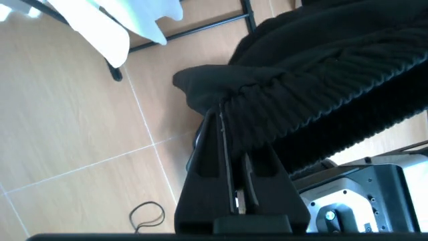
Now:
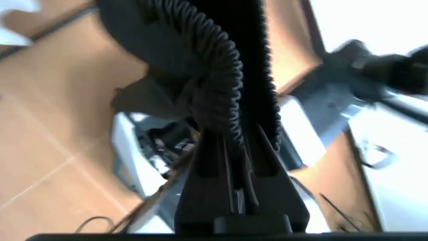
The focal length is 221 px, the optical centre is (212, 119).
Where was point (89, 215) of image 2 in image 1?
[149, 198]
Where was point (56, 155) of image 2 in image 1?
[144, 137]
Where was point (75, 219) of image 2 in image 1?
[138, 198]
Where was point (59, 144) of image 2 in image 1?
[149, 129]
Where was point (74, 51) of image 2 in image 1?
[188, 56]
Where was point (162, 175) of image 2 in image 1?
hidden
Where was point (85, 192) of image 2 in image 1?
[153, 177]
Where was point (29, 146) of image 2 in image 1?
[128, 123]
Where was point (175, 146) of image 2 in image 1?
hidden
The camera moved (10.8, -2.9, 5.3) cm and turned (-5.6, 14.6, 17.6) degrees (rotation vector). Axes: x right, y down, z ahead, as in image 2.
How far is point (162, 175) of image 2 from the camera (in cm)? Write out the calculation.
Same point in image 1: hidden, so can't triangulate
Estimated depth ≈ 101.2 cm
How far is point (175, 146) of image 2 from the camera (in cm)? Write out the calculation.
Same point in image 1: hidden, so can't triangulate
Estimated depth ≈ 100.6 cm
